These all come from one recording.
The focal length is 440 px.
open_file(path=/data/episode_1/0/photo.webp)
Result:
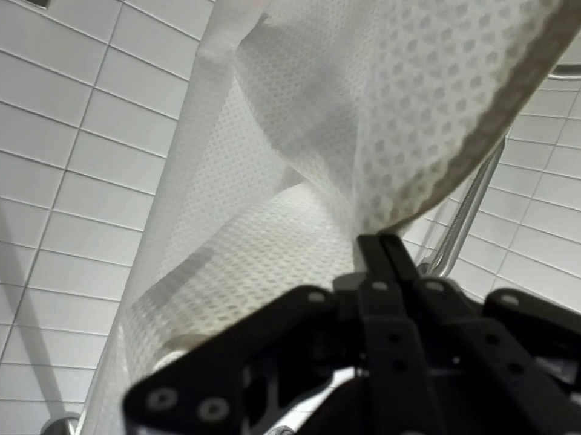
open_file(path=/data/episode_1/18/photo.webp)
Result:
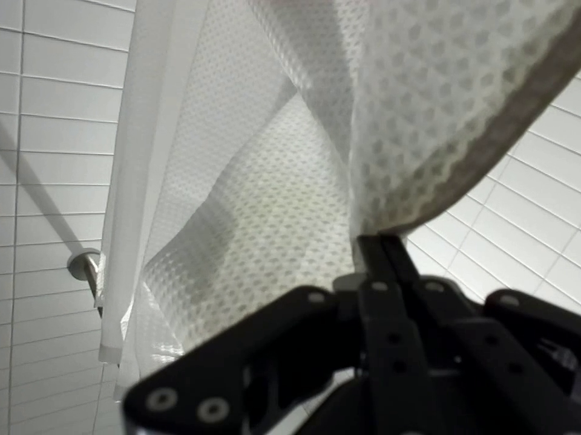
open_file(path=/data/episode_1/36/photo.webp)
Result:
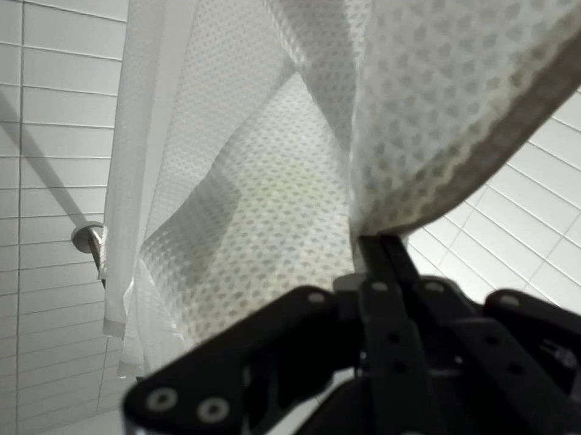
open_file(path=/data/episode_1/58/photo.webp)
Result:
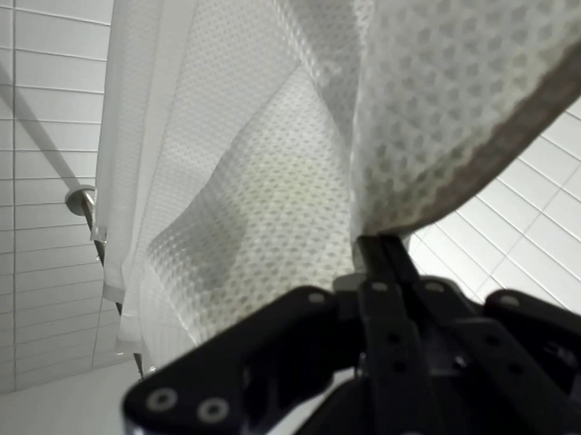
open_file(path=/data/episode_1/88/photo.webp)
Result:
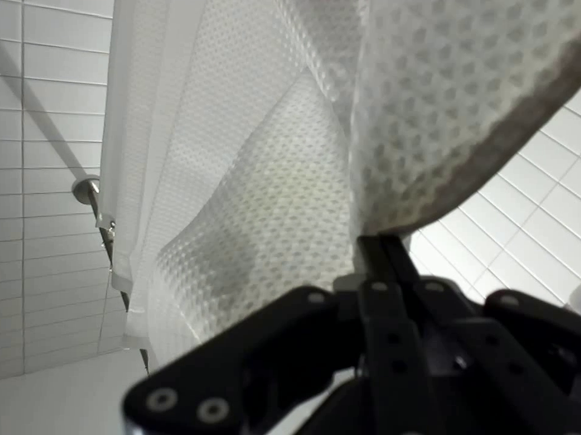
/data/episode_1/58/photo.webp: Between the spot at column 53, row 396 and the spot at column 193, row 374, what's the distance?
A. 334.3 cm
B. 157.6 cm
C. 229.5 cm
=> B
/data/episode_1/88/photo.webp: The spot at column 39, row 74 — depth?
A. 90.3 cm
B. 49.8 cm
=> A
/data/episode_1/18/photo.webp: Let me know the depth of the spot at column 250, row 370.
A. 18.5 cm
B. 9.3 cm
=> B
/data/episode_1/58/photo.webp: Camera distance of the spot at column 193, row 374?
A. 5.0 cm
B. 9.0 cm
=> B
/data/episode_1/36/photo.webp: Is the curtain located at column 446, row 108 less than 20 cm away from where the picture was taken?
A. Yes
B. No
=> A
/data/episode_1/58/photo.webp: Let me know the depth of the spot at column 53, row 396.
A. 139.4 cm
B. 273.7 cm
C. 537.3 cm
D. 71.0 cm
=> A
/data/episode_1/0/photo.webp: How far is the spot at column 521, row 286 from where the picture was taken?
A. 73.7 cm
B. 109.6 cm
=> B
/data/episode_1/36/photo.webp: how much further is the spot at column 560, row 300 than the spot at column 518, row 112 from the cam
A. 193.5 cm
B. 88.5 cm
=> B
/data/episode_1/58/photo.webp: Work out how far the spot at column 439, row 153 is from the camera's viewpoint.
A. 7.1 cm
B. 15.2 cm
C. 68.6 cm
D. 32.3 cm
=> B
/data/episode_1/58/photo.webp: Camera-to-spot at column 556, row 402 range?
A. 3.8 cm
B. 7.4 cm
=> B
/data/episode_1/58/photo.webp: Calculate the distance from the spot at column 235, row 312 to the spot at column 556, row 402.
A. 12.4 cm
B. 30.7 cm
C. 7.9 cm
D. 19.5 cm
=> A
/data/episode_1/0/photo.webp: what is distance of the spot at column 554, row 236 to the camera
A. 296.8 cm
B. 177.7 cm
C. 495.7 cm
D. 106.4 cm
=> D
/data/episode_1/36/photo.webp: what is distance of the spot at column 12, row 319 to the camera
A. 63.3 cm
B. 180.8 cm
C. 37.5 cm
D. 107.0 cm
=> D
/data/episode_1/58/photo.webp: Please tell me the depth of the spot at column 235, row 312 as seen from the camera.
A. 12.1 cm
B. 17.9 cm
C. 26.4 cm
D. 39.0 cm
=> B
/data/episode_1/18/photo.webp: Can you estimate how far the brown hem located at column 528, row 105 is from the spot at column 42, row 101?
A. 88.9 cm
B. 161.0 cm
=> A
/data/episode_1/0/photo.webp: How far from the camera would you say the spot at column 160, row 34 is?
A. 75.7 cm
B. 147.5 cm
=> A
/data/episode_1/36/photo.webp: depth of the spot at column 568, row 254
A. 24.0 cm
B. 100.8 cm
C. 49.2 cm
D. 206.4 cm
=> B
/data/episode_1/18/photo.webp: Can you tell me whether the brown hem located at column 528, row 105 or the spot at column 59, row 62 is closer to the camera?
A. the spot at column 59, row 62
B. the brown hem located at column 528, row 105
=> B
